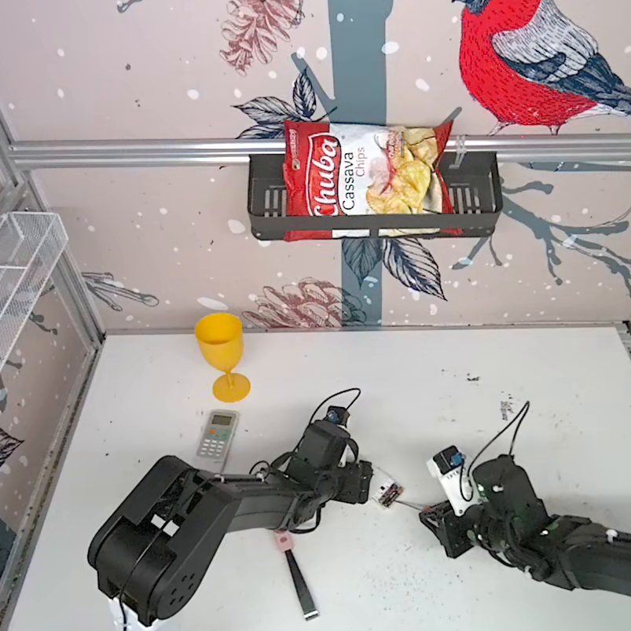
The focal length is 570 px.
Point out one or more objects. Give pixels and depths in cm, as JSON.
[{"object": "grey small remote control", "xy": [219, 433], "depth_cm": 105.9}, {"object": "yellow plastic goblet", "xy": [221, 335], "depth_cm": 104.8}, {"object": "red cassava chips bag", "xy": [340, 180], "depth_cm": 88.5}]
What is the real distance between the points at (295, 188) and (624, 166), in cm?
58.6
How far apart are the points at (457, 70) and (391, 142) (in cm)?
16.2
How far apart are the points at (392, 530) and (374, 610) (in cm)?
13.2
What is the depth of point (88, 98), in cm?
90.8
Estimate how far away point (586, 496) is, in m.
0.98
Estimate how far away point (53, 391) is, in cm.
116.2
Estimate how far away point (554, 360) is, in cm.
120.0
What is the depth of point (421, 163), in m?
0.87
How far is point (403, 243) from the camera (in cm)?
113.1
